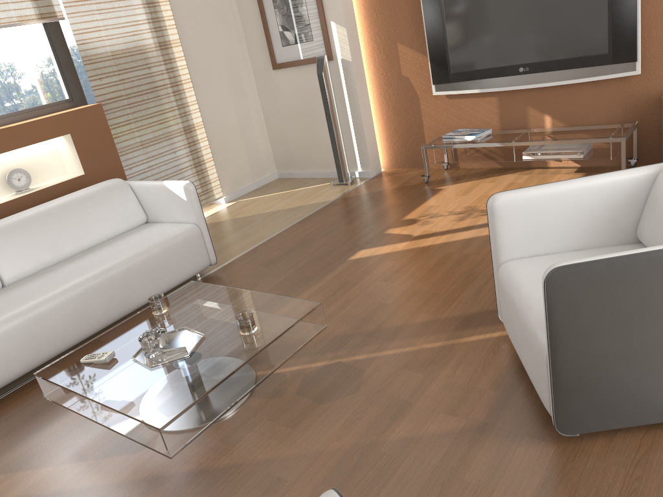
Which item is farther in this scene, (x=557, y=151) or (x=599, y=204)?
(x=557, y=151)

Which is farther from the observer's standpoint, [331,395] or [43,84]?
[43,84]

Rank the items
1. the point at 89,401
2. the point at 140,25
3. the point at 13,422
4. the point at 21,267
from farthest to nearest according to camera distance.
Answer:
1. the point at 140,25
2. the point at 21,267
3. the point at 13,422
4. the point at 89,401

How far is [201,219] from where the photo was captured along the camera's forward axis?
12.5ft

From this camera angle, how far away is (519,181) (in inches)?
176

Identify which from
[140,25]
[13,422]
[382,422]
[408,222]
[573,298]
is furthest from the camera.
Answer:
[140,25]

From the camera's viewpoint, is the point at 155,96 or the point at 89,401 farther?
the point at 155,96

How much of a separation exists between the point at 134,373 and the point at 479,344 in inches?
57.3

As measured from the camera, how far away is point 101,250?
3.70m

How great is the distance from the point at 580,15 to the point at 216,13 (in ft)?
10.5

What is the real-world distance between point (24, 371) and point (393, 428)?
2.01 meters

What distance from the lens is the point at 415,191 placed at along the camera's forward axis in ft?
15.7

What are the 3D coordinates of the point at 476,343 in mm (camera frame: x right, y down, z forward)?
(639, 422, 2535)

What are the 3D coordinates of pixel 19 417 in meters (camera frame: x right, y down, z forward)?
(-1.48, 0.80, 2.73)

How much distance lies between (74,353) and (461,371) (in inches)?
66.8

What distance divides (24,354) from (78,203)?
1197 millimetres

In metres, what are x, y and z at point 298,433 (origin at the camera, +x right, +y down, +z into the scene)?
(-0.13, 0.71, 2.21)

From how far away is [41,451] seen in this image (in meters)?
2.44

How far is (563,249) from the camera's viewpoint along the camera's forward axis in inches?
93.0

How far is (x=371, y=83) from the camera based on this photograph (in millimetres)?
5340

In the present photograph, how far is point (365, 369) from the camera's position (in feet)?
8.27

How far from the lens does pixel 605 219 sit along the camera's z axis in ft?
7.58

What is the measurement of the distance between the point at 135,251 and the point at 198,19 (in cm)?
274
